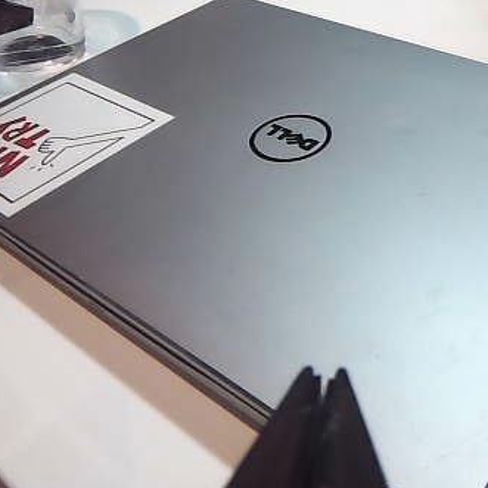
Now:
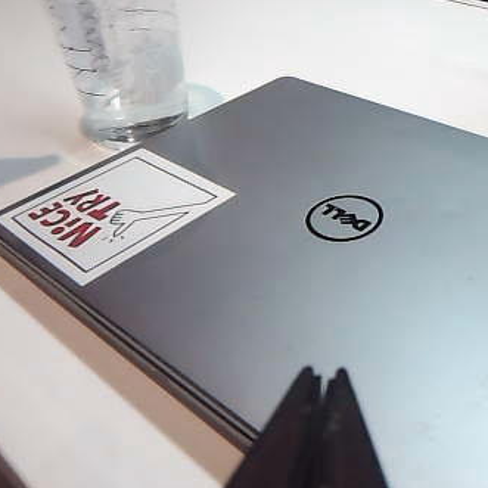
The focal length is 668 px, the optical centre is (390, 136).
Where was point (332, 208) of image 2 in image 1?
[277, 128]
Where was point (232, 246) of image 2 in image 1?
[170, 171]
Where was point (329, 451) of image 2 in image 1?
on the gripper
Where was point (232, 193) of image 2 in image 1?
[170, 117]
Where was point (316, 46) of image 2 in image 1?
out of view
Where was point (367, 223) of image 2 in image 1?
[315, 142]
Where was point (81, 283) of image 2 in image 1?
[7, 214]
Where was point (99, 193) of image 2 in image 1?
[27, 121]
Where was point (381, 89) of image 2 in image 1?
[333, 6]
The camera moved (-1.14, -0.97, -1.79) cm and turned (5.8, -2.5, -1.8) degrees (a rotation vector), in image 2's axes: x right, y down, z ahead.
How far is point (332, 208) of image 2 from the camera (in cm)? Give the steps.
Match in image 1: (277, 128)
Lens distortion: small
Corrected for the turn = (277, 128) rotated by (-5.8, 2.5, 1.8) degrees = (306, 193)
Shift in x = 306 - 332 = -26 px
Pixels from centre = 306 - 390 = -84 px
Depth = (focal length * move right - pixels from centre * move ahead) / shift = (668 * (-1.14) - (-84) * (-1.79)) / (-26) = (-761.52 - 150.36) / (-26) = -911.88 / (-26) = 35.1 cm
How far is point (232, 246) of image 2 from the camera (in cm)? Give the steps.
Match in image 1: (170, 171)
Lens distortion: small
Corrected for the turn = (170, 171) rotated by (-5.8, 2.5, 1.8) degrees = (198, 232)
Shift in x = 198 - 232 = -34 px
Pixels from centre = 198 - 390 = -192 px
Depth = (focal length * move right - pixels from centre * move ahead) / shift = (668 * (-1.14) - (-192) * (-1.79)) / (-34) = (-761.52 - 343.68) / (-34) = -1105.2 / (-34) = 32.5 cm
